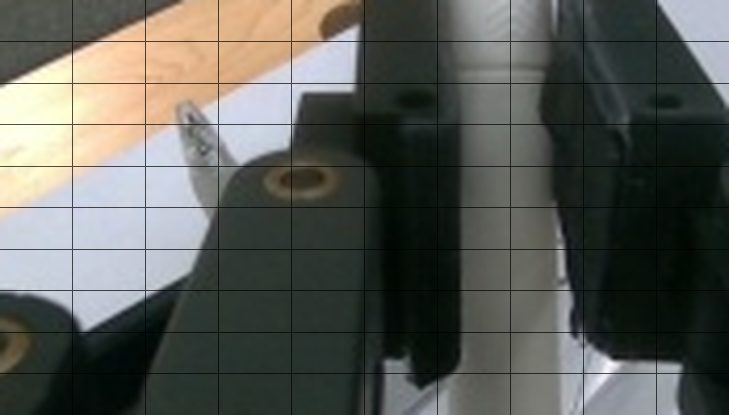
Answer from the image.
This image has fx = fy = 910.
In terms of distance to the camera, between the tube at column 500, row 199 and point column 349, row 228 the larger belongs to the tube at column 500, row 199.
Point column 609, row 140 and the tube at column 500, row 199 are 2.0 centimeters apart.
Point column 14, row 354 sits 6.5 centimeters from the camera.
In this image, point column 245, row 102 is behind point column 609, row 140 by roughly 32.2 centimeters.
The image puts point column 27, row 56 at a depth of 144.0 centimeters.
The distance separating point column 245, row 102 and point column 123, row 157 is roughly 5.7 centimeters.
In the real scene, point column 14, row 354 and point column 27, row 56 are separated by 148.2 centimeters, point to point.
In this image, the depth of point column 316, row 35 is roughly 46.8 centimeters.
